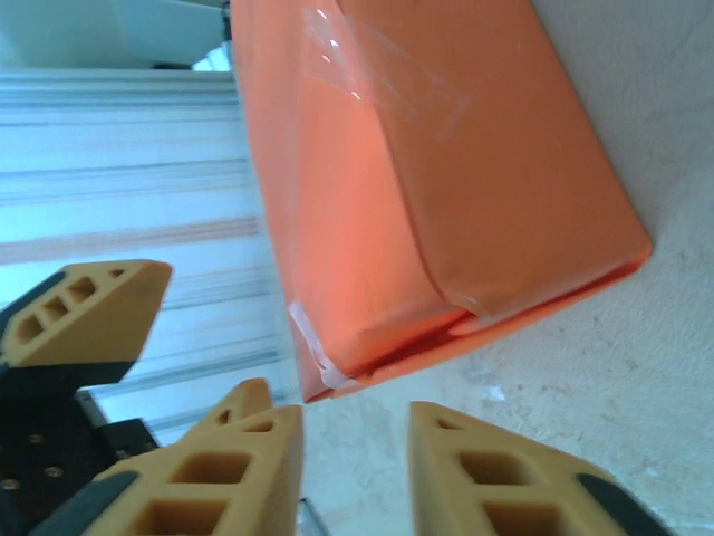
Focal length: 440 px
Say which is nearer to the lens: point [702, 293] or point [156, 66].
=> point [702, 293]
Next: depth of point [531, 409] minus depth of point [430, 353].
=> about 0.040 m
Estimate the camera's range to point [652, 443].
=> about 0.124 m
